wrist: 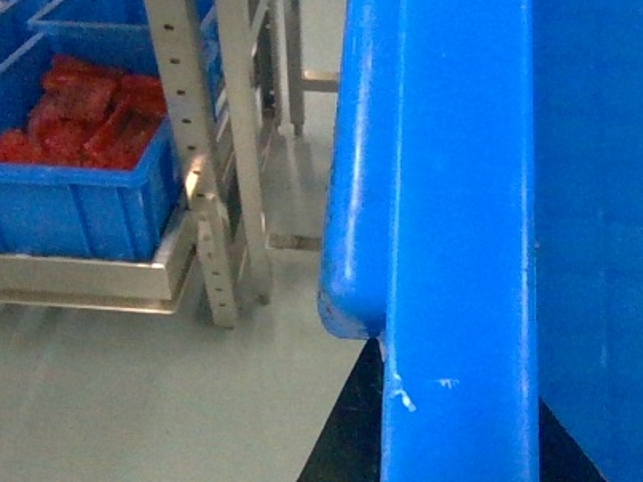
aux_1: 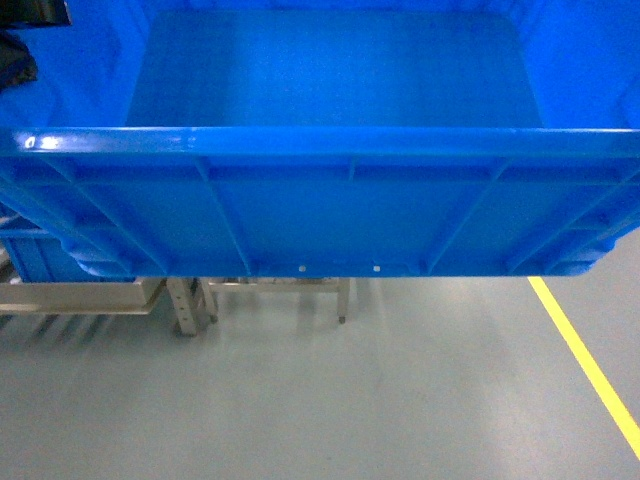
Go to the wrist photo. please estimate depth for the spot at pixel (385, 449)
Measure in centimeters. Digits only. 6.4
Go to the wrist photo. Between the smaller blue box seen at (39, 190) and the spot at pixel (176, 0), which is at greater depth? smaller blue box seen at (39, 190)
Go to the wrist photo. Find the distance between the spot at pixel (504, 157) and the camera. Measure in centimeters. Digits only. 6.8
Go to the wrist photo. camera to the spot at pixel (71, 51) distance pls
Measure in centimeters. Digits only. 131.5
